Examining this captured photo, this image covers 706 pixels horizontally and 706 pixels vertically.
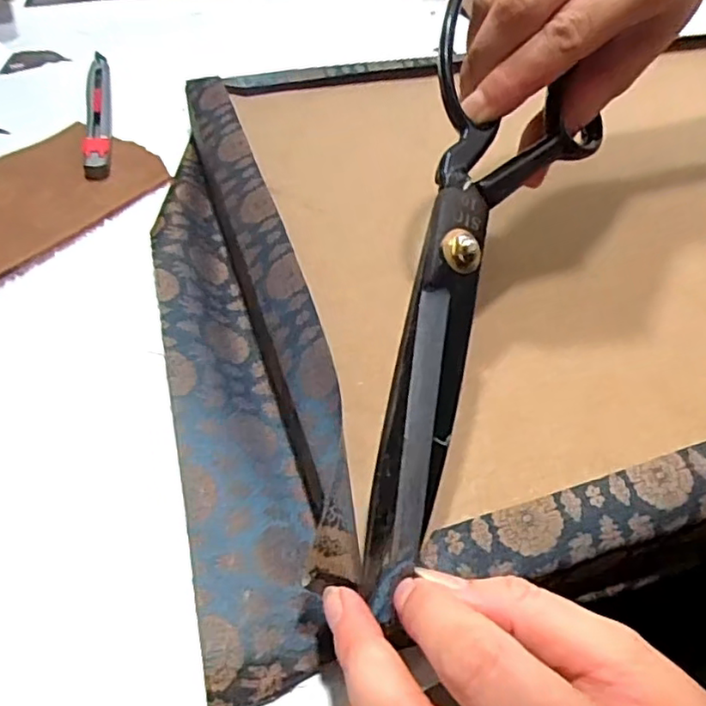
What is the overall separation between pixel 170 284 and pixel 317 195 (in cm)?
9.1

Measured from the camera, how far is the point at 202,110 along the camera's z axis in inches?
14.41

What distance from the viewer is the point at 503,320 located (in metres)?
0.276

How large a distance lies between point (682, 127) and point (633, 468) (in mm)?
286

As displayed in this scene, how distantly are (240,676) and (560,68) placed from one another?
0.768 ft

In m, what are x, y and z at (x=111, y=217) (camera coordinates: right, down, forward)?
(-0.136, -0.076, 0.350)

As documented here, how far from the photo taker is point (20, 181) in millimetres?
354

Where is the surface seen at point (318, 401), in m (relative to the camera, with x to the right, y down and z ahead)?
(-0.013, 0.018, 0.234)

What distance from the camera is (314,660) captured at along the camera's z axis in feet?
0.671

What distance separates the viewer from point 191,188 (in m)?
0.360

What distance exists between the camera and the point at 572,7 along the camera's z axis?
215 mm

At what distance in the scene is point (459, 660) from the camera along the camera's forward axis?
0.137m

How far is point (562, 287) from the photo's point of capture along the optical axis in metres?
0.294

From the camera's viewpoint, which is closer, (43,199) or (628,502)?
(628,502)

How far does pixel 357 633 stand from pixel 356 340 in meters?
0.125

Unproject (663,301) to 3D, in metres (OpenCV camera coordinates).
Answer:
(0.148, -0.024, 0.296)

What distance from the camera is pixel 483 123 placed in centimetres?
23.3

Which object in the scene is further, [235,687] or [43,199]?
[43,199]

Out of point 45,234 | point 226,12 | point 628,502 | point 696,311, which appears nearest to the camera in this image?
point 628,502

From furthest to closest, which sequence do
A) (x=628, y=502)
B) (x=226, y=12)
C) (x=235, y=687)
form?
1. (x=226, y=12)
2. (x=628, y=502)
3. (x=235, y=687)

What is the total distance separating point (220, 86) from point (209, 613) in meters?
0.299

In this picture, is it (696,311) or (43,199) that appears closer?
(696,311)

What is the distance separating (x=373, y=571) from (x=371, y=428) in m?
0.059
